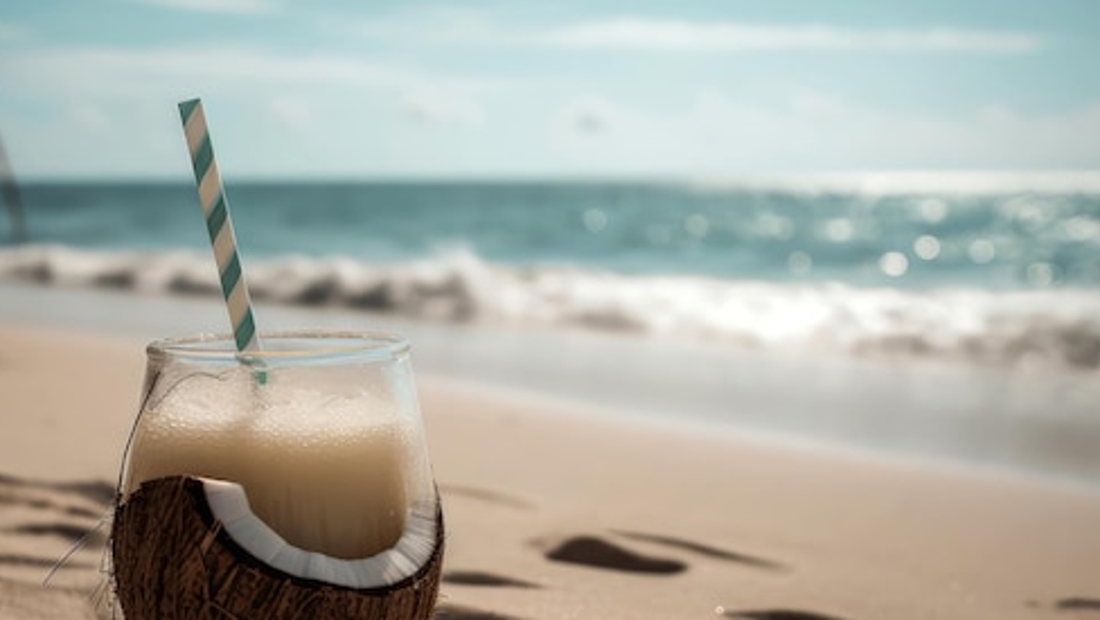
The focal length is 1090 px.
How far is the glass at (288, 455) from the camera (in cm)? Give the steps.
Edge pixels: (121, 470), (428, 470)
True size ≈ 9.8 cm
Size in pixels = 428 − 121 = 307 px
Distance from the camera = focal length × true size ÷ size in pixels = 1090 × 9.8 ÷ 307 = 34.8 cm
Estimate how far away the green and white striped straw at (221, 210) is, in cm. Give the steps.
Edge pixels: (189, 98), (251, 353)
True size ≈ 8.7 cm
Size in pixels = √((251 − 189)² + (353 − 98)²) = 262 px
Distance from the camera = focal length × true size ÷ size in pixels = 1090 × 8.7 ÷ 262 = 36.2 cm
